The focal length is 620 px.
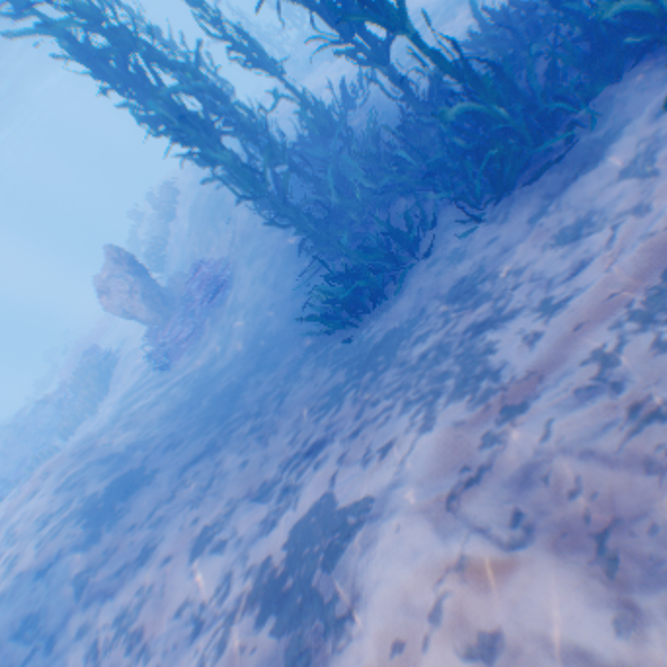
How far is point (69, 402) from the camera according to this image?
878 inches

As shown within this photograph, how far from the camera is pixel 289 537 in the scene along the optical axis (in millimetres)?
5133

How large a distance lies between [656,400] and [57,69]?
5593 centimetres

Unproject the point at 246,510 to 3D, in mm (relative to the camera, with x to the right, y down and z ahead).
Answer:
(-814, 1658, 6213)

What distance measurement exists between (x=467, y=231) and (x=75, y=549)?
6419mm

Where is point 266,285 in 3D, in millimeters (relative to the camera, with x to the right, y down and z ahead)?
(-1280, -981, 12168)

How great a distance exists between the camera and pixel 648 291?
435 centimetres

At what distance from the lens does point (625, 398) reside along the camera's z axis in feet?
11.9

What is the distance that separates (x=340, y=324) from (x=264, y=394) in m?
1.45

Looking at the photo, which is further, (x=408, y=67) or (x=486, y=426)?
(x=408, y=67)

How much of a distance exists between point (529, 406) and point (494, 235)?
11.3 ft

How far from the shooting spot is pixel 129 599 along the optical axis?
22.3 ft

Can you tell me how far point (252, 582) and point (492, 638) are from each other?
8.06 feet

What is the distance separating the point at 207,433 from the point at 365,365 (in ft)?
9.73

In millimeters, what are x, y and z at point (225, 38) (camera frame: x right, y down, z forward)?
(-1758, -4872, 9903)

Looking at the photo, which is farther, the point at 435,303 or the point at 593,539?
the point at 435,303

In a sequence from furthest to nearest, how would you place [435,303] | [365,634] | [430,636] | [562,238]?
[435,303], [562,238], [365,634], [430,636]

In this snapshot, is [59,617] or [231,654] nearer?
[231,654]

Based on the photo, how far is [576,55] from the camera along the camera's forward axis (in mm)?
7285

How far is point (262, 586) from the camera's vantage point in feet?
16.4

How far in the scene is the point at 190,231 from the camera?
17.5m

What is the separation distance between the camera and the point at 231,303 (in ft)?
45.3

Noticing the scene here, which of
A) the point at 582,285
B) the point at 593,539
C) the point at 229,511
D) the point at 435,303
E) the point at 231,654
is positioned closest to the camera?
the point at 593,539
